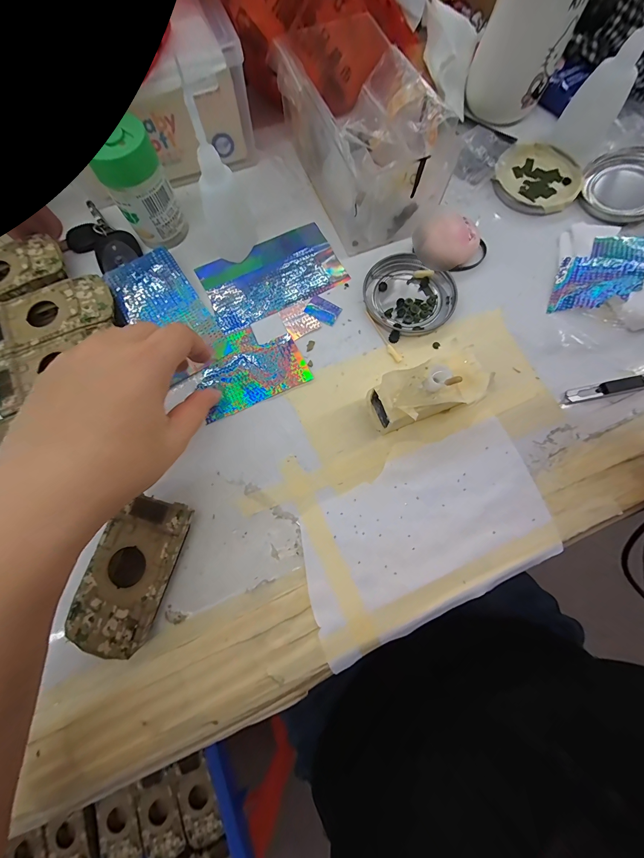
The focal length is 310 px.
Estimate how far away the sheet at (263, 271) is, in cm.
28.6
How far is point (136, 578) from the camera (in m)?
0.198
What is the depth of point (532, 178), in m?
0.298
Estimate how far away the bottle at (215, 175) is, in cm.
24.0
